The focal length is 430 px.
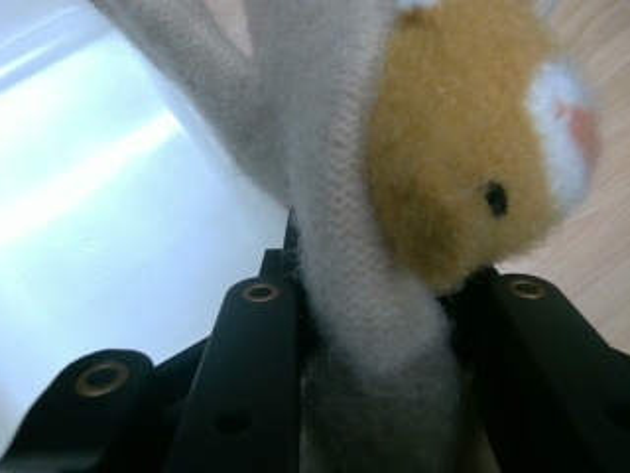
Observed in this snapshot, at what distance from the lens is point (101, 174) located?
263 millimetres

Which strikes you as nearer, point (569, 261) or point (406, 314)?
point (406, 314)

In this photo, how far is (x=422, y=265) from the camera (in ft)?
0.23

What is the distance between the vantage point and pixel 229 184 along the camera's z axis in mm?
269

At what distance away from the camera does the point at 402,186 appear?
6.6 centimetres

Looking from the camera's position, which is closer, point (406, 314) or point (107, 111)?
point (406, 314)

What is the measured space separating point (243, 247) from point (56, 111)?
13.8 centimetres

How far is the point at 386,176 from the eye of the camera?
0.221 feet

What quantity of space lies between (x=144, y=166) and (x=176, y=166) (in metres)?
0.02

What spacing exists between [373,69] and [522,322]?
0.05m

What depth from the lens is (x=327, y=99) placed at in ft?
0.23

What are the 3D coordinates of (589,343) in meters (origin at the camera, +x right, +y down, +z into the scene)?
(0.041, 0.016, 0.062)

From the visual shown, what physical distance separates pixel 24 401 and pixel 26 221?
0.10 metres

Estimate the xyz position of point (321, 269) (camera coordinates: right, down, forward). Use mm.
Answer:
(1, 6, 74)

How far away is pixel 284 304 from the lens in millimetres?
76

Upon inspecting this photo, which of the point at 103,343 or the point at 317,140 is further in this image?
the point at 103,343

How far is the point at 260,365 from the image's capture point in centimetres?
6.1

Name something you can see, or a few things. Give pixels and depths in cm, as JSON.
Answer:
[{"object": "toy", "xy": [457, 148], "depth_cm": 6.2}, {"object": "white bin", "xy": [42, 219], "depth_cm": 26.0}]
